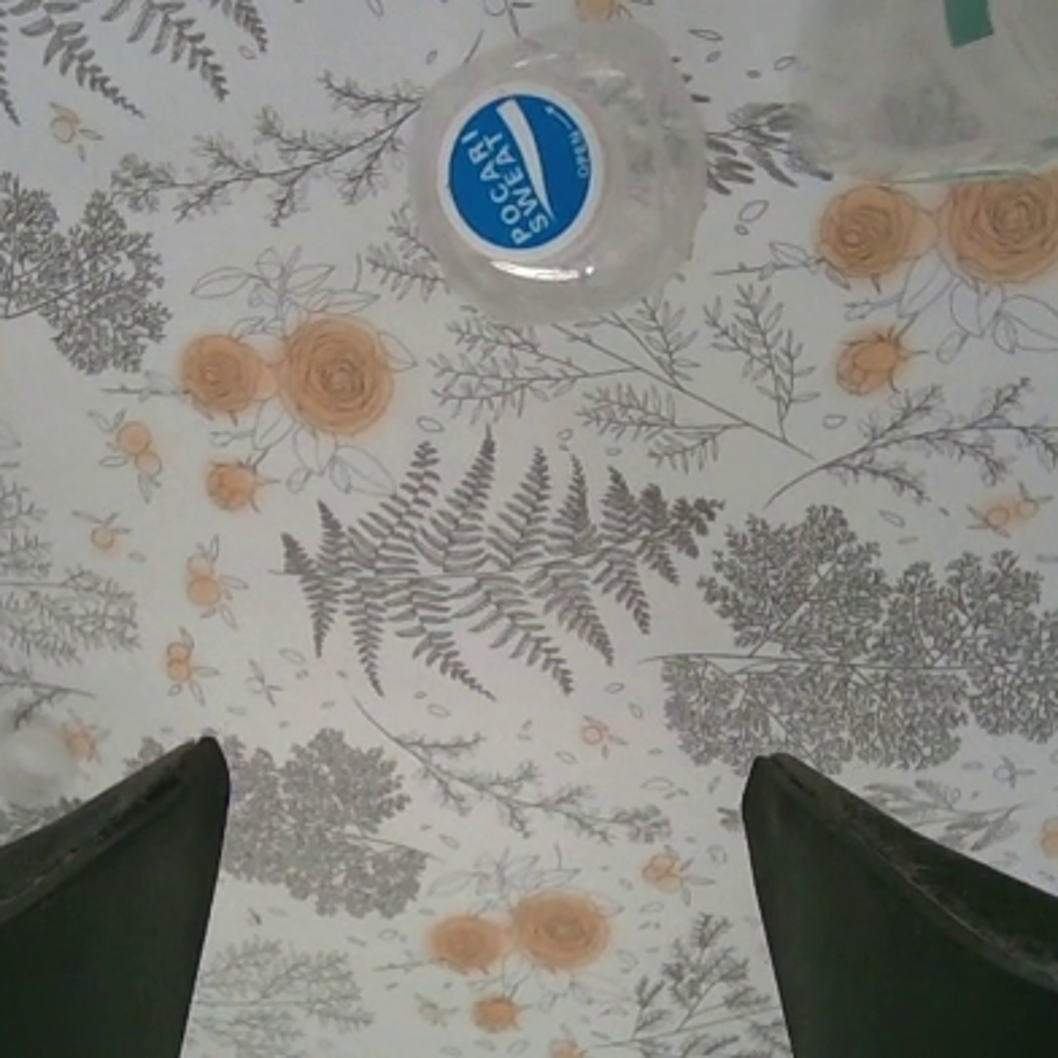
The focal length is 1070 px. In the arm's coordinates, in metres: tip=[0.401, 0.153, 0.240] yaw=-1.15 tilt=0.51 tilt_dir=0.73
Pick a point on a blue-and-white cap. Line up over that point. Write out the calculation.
Blue-and-white cap: pixel (533, 174)
Spot straight below the gripper: (606, 444)
Gap right in the picture ≈ -0.003 m
Gap up in the picture ≈ 0.079 m
Picture right, in the arm's axes = (cos(yaw), sin(yaw)) = (cos(-1.15), sin(-1.15)) = (0.408, -0.913)
Picture up, in the arm's axes = (-sin(yaw), cos(yaw)) = (0.913, 0.408)
Move = gap right * picture right + gap up * picture up = -0.003 * (0.408, -0.913) + 0.079 * (0.913, 0.408) = (0.071, 0.035) m
Target = tip + move = (0.401, 0.153) + (0.071, 0.035) = (0.472, 0.188) m
Distance to move = sqrt(0.071^2 + 0.035^2) = 0.079 m
Lined up before moving (within 0.02 m)? 0.079 >= 0.02, so no
